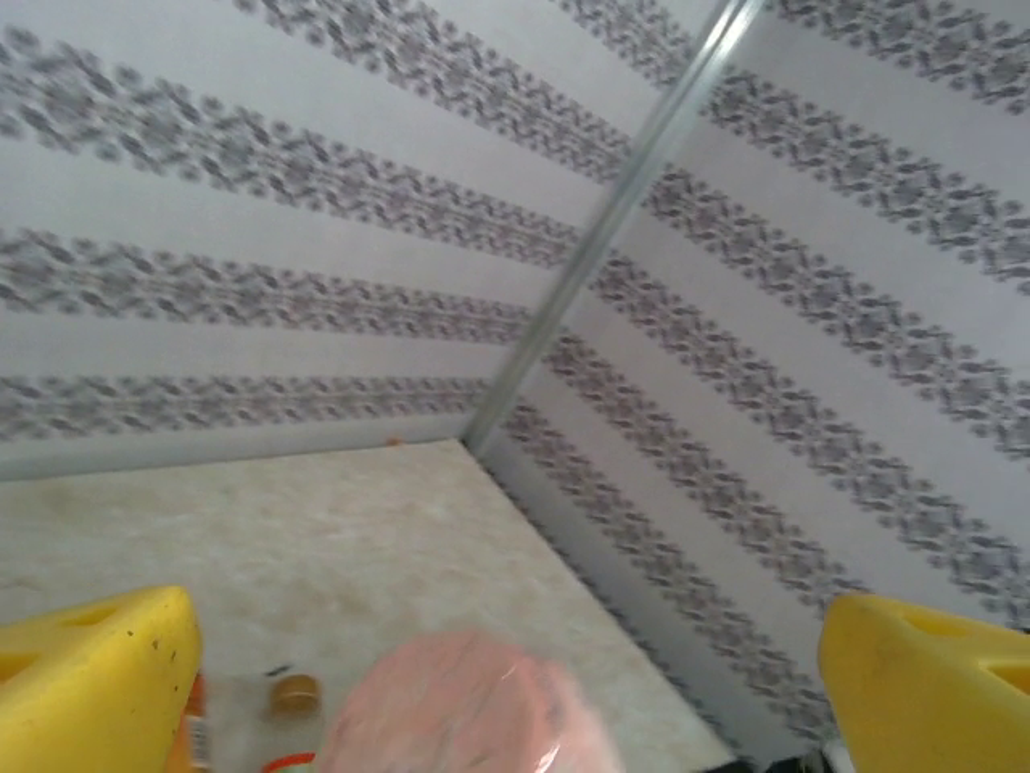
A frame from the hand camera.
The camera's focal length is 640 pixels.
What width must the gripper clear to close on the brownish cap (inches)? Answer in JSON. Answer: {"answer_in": 1.5}
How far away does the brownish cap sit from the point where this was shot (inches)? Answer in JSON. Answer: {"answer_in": 19.1}
